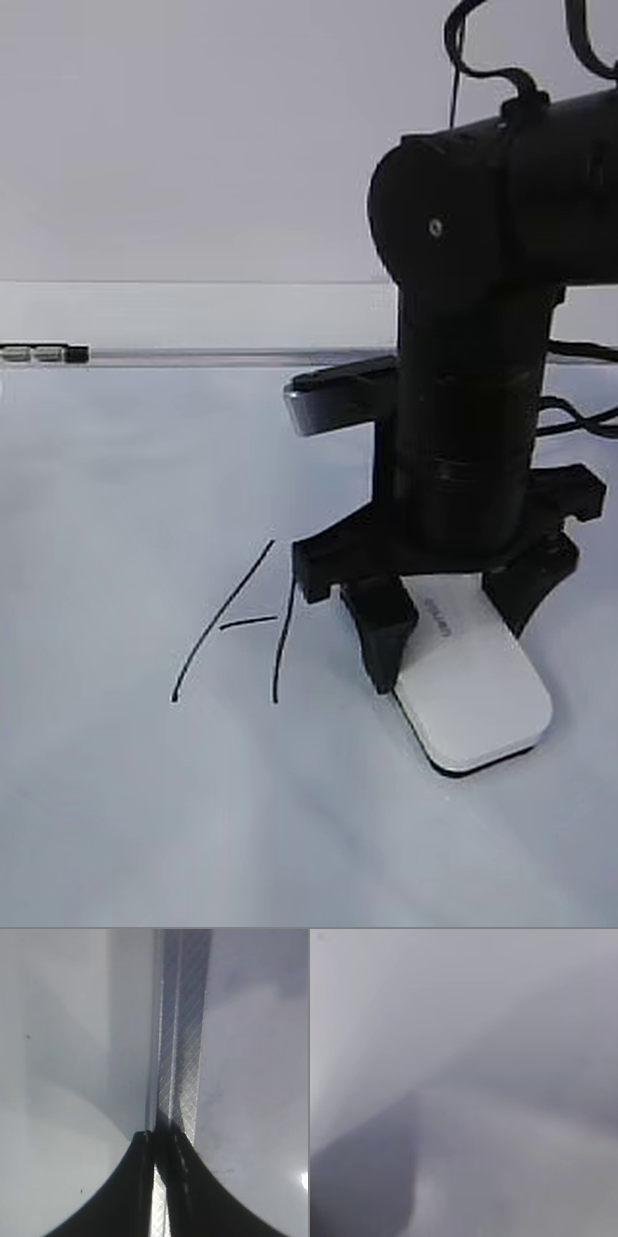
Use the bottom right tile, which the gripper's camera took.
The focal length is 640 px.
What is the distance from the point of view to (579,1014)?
0.09m

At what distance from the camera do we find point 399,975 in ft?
0.30

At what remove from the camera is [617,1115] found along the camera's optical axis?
10.0 cm

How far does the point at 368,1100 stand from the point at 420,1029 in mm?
14

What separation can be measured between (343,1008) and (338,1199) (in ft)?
0.11

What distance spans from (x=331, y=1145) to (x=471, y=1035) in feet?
0.09

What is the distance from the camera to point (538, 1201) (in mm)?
107

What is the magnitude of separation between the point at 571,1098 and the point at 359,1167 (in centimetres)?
3.5

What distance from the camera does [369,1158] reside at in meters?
0.10

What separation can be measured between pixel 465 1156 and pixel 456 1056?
0.02 m

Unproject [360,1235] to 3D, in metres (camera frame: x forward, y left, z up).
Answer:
(0.110, 0.017, -0.025)

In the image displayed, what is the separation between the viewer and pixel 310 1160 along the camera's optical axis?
0.10m

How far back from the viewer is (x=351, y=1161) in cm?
10.4

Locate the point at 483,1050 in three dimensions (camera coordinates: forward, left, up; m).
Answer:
(0.097, -0.003, 0.005)

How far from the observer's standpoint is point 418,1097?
0.10m

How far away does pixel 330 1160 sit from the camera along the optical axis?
104mm

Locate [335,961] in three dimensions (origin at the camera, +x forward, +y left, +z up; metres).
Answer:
(0.092, 0.018, 0.017)
